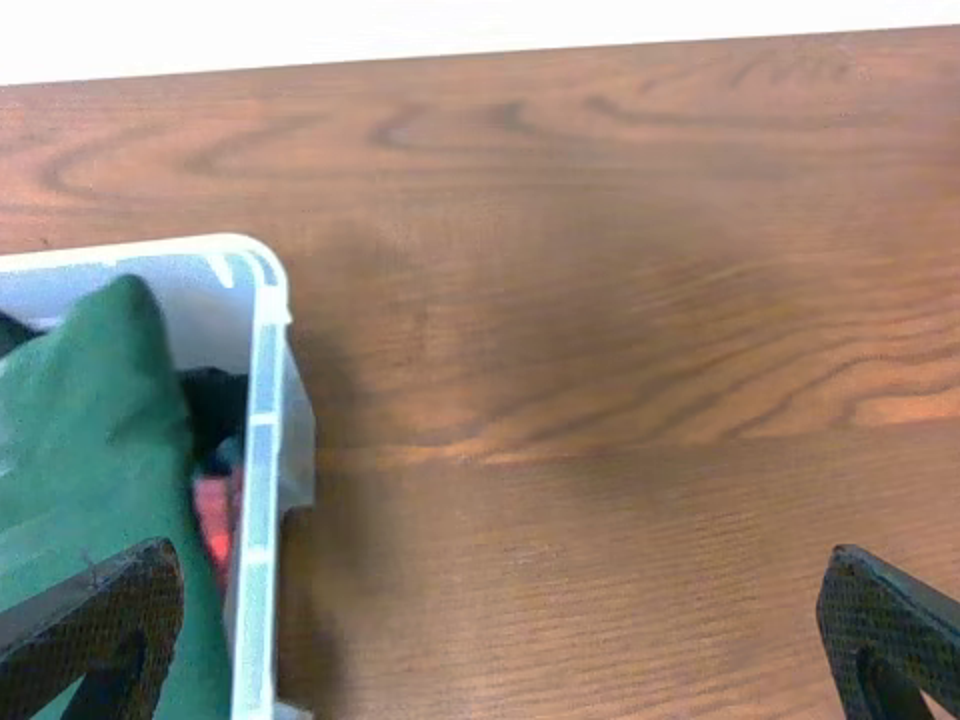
[request] To get my fingers lined up with the container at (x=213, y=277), which way and how far do I move sideways?
[reply] 12.9 cm to the left.
[request] The green cloth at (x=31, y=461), left or right of the fingertips, and how much?
[reply] 16.2 cm to the left.
[request] Forward distance along the gripper's pointing direction, fingertips to the container?
[reply] About 20.5 cm.
